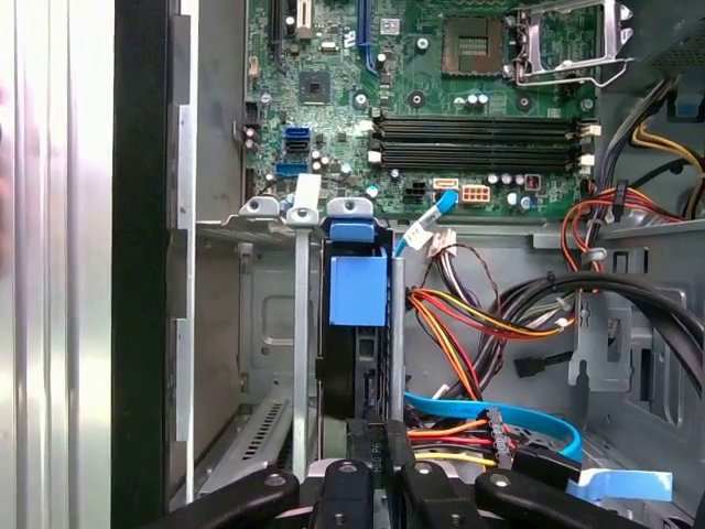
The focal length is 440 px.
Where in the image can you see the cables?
[485, 320]

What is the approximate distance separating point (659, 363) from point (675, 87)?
19.2 cm

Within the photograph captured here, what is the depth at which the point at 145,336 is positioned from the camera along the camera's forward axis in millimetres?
150

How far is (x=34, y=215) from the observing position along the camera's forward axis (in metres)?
0.326

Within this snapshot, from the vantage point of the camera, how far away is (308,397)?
170mm

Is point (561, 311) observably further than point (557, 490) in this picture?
Yes

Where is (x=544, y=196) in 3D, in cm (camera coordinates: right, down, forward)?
(13.4, -5.2, 30.4)

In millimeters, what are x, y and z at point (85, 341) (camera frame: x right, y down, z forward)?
(-203, 54, 327)

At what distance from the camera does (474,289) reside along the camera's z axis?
0.316 metres

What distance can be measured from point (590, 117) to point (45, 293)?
0.419 m

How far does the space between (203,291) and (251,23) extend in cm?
19.8

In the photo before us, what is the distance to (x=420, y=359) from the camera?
1.049 feet

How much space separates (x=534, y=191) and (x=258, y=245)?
7.87 inches

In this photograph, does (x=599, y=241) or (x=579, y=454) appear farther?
(x=599, y=241)

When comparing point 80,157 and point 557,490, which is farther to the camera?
point 80,157

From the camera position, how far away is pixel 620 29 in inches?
10.86

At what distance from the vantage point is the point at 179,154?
0.154 metres

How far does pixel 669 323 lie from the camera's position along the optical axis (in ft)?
0.697
